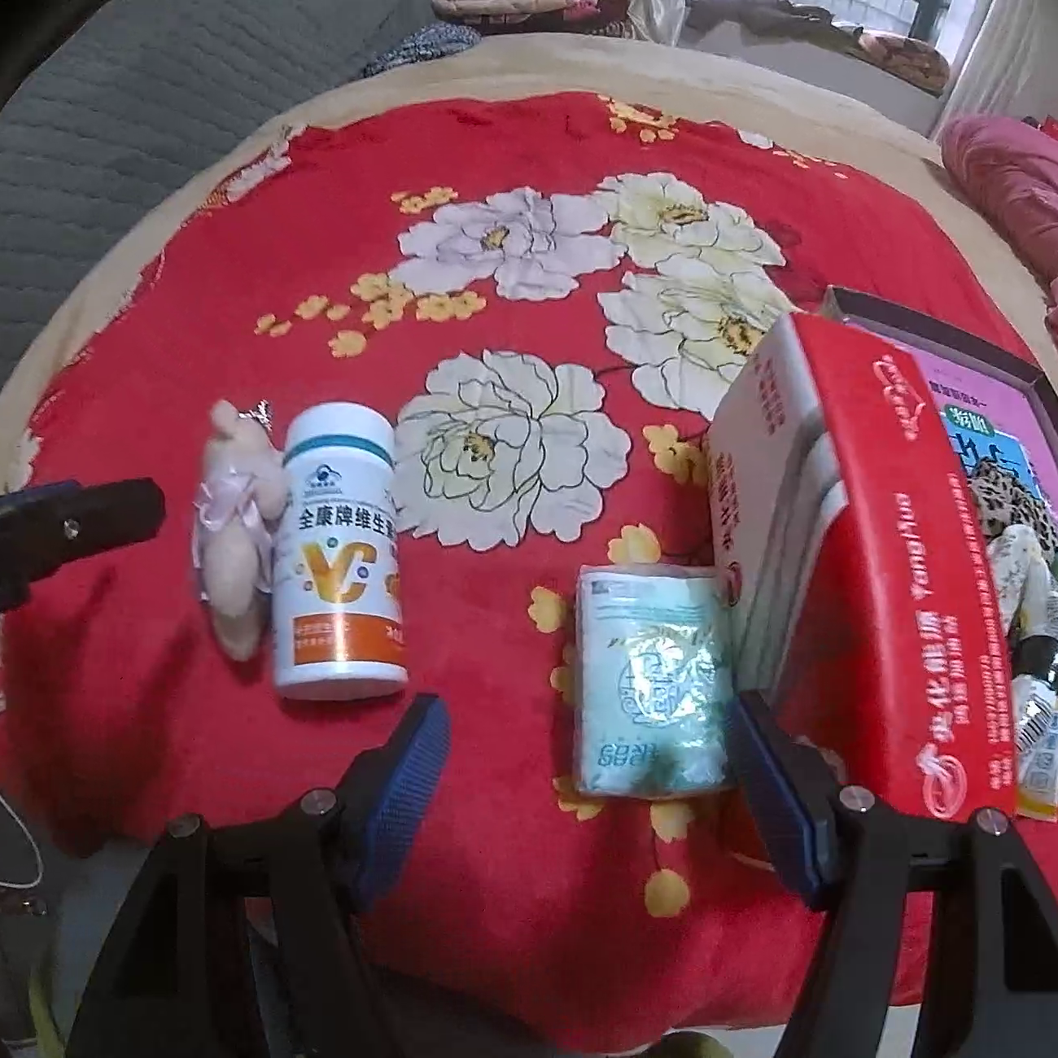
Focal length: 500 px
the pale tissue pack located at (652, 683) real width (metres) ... 0.05
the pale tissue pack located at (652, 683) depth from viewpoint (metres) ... 0.15
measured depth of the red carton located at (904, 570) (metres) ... 0.11
